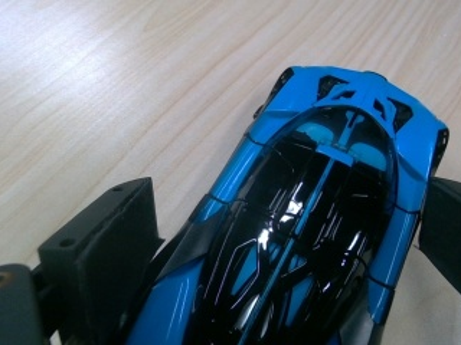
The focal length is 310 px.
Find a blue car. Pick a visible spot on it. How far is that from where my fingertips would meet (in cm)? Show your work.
Where the fingertips would meet: pixel (283, 193), depth ≈ 11.4 cm
Blue car: pixel (283, 258), depth ≈ 8.6 cm
Forward = object depth − fingertip depth = 8.6 − 11.4 = -2.8 cm
Right of the fingertips ≈ -0.2 cm
Down from the fingertips ≈ 1.6 cm
Distance = √(forward² + right² + down²) = √((-2.8)² + (-0.2)² + 1.6²) = 3.2 cm
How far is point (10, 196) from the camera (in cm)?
12.5
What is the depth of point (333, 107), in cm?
11.4
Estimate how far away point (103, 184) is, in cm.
12.8
